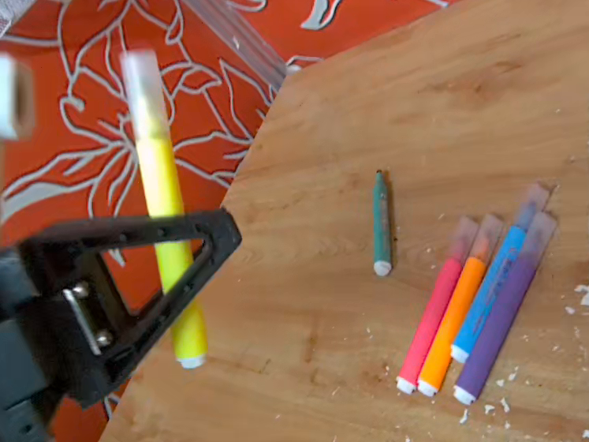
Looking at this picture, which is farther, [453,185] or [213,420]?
[213,420]

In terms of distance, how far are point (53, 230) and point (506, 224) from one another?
0.317 m

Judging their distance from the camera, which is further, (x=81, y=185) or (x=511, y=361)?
(x=81, y=185)

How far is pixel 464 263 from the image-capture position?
1.318 ft

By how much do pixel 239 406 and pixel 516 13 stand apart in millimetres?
467

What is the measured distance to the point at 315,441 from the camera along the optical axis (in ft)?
1.419

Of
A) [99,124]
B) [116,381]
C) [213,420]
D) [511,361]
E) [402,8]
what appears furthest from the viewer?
[99,124]

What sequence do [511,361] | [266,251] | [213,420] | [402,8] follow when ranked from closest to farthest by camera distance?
1. [511,361]
2. [213,420]
3. [266,251]
4. [402,8]

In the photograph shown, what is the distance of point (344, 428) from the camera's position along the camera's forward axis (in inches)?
16.47

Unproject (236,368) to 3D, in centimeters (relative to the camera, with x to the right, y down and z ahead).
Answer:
(-5.8, 14.0, 56.2)

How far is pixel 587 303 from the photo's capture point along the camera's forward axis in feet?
1.076

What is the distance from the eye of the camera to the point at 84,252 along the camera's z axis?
8.51 inches

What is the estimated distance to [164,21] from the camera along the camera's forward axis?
0.827 m

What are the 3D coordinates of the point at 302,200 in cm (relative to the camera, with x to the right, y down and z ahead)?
(1.1, -2.5, 64.5)

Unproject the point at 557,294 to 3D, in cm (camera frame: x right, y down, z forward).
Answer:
(17.4, 4.4, 34.5)

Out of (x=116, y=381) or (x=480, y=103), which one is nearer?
(x=116, y=381)

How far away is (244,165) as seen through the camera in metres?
0.832

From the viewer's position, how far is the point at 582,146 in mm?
390

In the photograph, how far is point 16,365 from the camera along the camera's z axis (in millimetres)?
194

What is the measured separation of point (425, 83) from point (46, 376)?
49.6 cm

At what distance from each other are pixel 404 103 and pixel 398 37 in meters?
0.142

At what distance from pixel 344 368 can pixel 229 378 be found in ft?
0.514
